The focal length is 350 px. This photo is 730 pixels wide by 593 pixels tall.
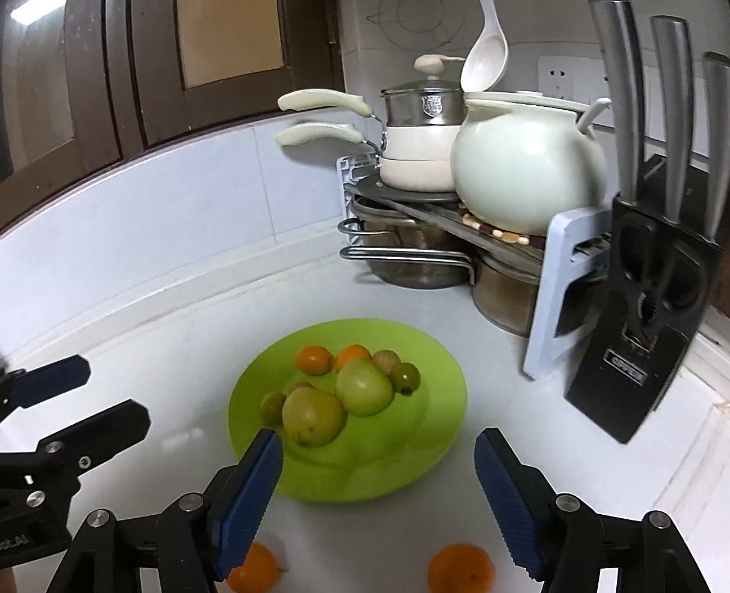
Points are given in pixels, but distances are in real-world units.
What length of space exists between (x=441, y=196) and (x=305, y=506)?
0.352 metres

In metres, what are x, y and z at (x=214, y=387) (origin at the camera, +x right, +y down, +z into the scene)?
(-0.168, 0.097, 0.350)

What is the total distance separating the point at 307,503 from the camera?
0.228m

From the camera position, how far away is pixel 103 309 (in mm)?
452

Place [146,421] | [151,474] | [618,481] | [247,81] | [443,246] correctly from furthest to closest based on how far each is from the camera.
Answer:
[247,81]
[443,246]
[151,474]
[618,481]
[146,421]

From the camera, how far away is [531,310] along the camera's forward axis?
344mm

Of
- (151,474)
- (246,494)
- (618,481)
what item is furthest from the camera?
(151,474)

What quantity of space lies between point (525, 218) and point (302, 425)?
249mm

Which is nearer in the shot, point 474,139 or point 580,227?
point 580,227

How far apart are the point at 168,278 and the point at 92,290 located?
141 mm

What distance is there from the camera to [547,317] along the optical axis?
25.5 centimetres

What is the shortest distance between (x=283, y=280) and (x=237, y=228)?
0.115m

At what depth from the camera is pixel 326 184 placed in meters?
0.560

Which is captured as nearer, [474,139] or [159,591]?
[159,591]

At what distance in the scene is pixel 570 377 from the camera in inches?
11.96

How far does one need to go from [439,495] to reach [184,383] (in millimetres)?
306

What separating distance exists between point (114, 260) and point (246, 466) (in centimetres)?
51.6

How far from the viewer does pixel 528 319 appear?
13.85 inches

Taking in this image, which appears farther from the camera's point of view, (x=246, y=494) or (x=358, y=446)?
(x=358, y=446)

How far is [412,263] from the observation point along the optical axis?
45.0 centimetres

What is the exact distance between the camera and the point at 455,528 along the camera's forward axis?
19.8cm

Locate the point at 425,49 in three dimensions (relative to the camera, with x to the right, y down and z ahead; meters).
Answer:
(0.085, -0.383, 0.427)

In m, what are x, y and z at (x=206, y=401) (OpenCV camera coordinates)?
(-0.172, 0.109, 0.333)
